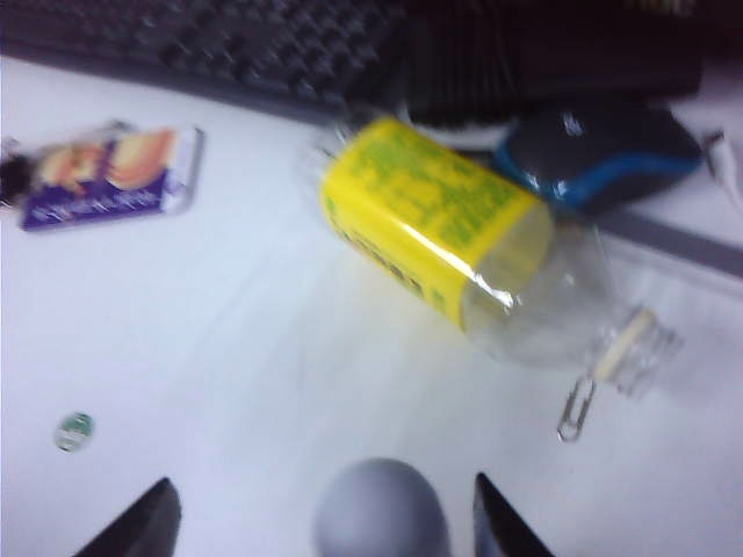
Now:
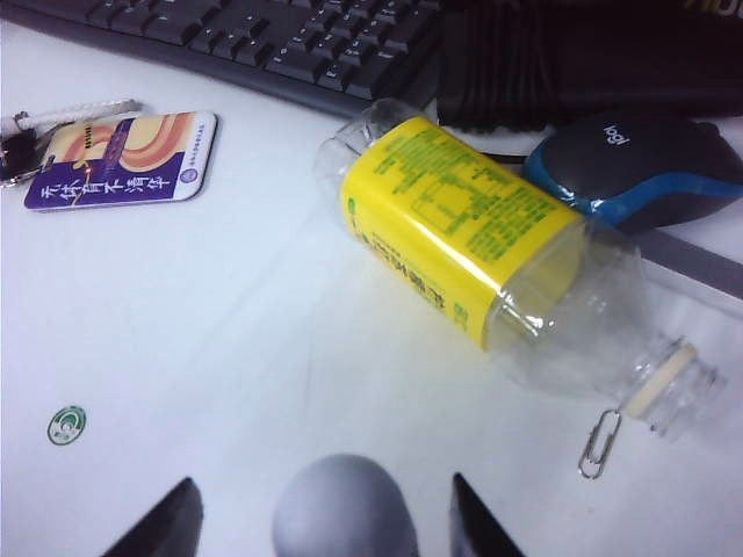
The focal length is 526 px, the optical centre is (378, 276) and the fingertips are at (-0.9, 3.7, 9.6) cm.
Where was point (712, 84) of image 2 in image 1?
[663, 71]
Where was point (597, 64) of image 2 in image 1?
[556, 59]
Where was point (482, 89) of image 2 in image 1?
[449, 90]
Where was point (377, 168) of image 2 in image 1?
[353, 169]
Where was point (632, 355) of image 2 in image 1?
[598, 324]
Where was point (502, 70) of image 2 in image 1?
[466, 70]
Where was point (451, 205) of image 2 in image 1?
[422, 199]
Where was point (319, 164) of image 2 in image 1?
[299, 169]
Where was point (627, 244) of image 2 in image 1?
[586, 223]
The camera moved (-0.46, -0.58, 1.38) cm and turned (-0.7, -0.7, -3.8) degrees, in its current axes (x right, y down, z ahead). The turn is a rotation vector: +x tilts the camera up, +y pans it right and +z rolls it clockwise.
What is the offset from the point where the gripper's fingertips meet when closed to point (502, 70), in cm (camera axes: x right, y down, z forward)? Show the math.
In image 1: (466, 70)
Lens distortion: small
With the camera's turn undone = (466, 70) rotated by (0.7, 0.7, 3.8) degrees = (487, 69)
Parallax in x = 487 − 502 = -15 px
Pixels from centre = 487 − 378 = 109 px
Depth = (focal length × move right − pixels from centre × move ahead) / parallax = (526 × (-0.46) − 109 × 1.38) / (-15) = (-241.96 − 150.42) / (-15) = -392.38 / (-15) = 26.2 cm
Right of the camera = (x − centre x) × depth / focal length = (502 − 378) × 26.2 / 526 = 6.2 cm
Down from the camera = (y − centre y) × depth / focal length = (70 − 276) × 26.2 / 526 = -10.3 cm
Offset = (right, down, depth) − fingertips = (6.2, -10.3, 26.2) − (-0.9, 3.7, 9.6) = (7.1, -14.0, 16.6) cm
Between the fingers? no
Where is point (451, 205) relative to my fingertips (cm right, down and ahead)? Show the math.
In image 1: (422, 199)
Lens distortion: small
With the camera's turn undone = (422, 199) rotated by (0.7, 0.7, 3.8) degrees = (434, 196)
Parallax in x = 434 − 451 = -17 px
Pixels from centre = 434 − 378 = 56 px
Depth = (focal length × move right − pixels from centre × move ahead) / parallax = (526 × (-0.46) − 56 × 1.38) / (-17) = (-241.96 − 77.28) / (-17) = -319.24 / (-17) = 18.8 cm
Right of the camera = (x − centre x) × depth / focal length = (451 − 378) × 18.8 / 526 = 2.6 cm
Down from the camera = (y − centre y) × depth / focal length = (205 − 276) × 18.8 / 526 = -2.5 cm
Offset = (right, down, depth) − fingertips = (2.6, -2.5, 18.8) − (-0.9, 3.7, 9.6) = (3.5, -6.2, 9.2) cm
Between the fingers? no
